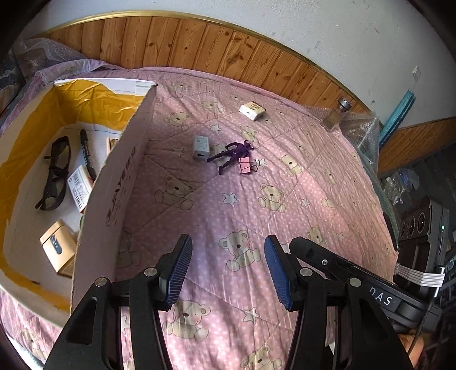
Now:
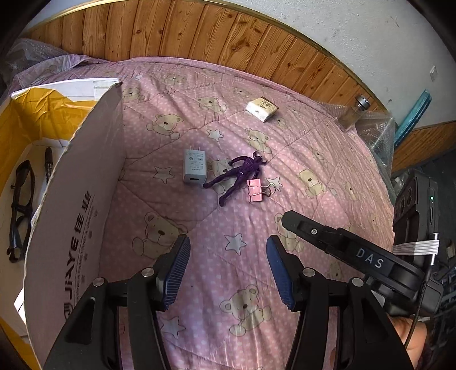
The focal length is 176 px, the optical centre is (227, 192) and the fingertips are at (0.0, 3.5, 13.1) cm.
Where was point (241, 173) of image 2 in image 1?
[234, 153]
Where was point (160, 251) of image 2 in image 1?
[175, 200]
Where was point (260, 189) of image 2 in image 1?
[248, 164]
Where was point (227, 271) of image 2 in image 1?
[225, 217]
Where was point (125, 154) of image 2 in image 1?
[148, 137]
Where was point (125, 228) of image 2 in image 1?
[150, 185]
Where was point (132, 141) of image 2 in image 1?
[153, 130]
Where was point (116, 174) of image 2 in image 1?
[144, 150]
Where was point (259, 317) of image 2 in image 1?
[250, 257]
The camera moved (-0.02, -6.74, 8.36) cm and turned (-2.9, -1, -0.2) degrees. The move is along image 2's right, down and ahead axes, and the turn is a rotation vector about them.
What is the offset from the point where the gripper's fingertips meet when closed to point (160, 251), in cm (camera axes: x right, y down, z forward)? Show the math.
Match in image 1: (175, 200)
Lens distortion: too large to triangulate
Estimated depth ≈ 17.7 cm
Right of the camera ≈ -7.5 cm
Down from the camera ≈ 6.5 cm
From the fingertips = (right, down, depth) − fingertips = (-7.5, 6.5, 17.7) − (0.0, 3.5, 13.1) = (-7.5, 3.0, 4.6) cm
Between the fingers? no
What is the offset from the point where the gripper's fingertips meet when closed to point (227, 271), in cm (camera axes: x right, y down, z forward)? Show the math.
Match in image 1: (225, 217)
Lens distortion: too large to triangulate
Estimated depth ≈ 19.1 cm
Right of the camera ≈ 0.0 cm
Down from the camera ≈ 9.2 cm
From the fingertips = (right, down, depth) − fingertips = (0.0, 9.2, 19.1) − (0.0, 3.5, 13.1) = (0.0, 5.7, 6.0) cm
Between the fingers? no
